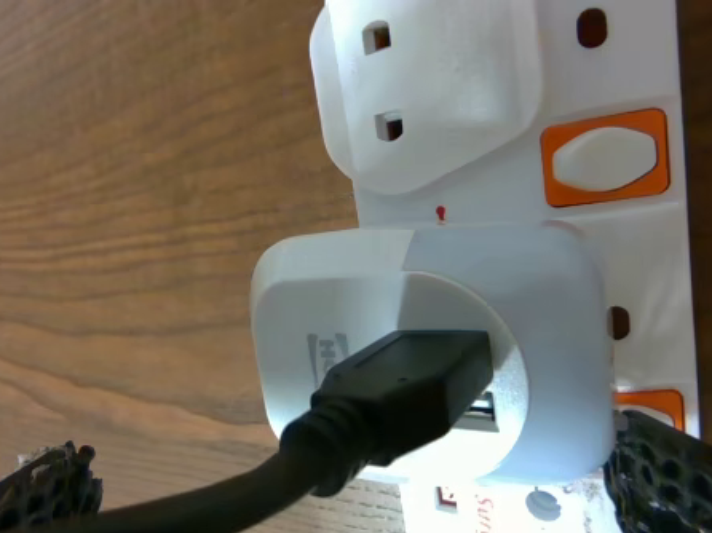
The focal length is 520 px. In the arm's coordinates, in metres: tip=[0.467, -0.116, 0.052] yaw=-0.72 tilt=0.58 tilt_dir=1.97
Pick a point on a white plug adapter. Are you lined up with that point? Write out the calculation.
White plug adapter: pixel (502, 280)
Going straight down, the gripper lands at: (439, 372)
Error right in the image ≈ 0.027 m
Error up in the image ≈ 0.039 m
Image right, in the arm's axes = (cos(yaw), sin(yaw)) = (cos(-0.72), sin(-0.72)) = (0.752, -0.659)
Image up, in the arm's axes = (-sin(yaw), cos(yaw)) = (0.659, 0.752)
Move = error right × image right + error up × image up = 0.027 × (0.752, -0.659) + 0.039 × (0.659, 0.752) = (0.046, 0.012) m
Target = tip + move = (0.467, -0.116) + (0.046, 0.012) = (0.513, -0.104) m
Length of the move = √(0.046² + 0.012²) = 0.048 m
Lined up (within 0.02 m)? 0.048 ≥ 0.02, so no
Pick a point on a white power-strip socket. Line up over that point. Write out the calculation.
White power-strip socket: pixel (502, 101)
Going straight down, the gripper lands at: (439, 372)
Error right in the image ≈ 0.020 m
Error up in the image ≈ 0.068 m
Image right, in the arm's axes = (cos(yaw), sin(yaw)) = (cos(-0.72), sin(-0.72)) = (0.752, -0.659)
Image up, in the arm's axes = (-sin(yaw), cos(yaw)) = (0.659, 0.752)
Move = error right × image right + error up × image up = 0.020 × (0.752, -0.659) + 0.068 × (0.659, 0.752) = (0.060, 0.038) m
Target = tip + move = (0.467, -0.116) + (0.060, 0.038) = (0.527, -0.078) m
Length of the move = √(0.060² + 0.038²) = 0.071 m
Lined up before the move (within 0.02 m)? 0.071 ≥ 0.02, so no
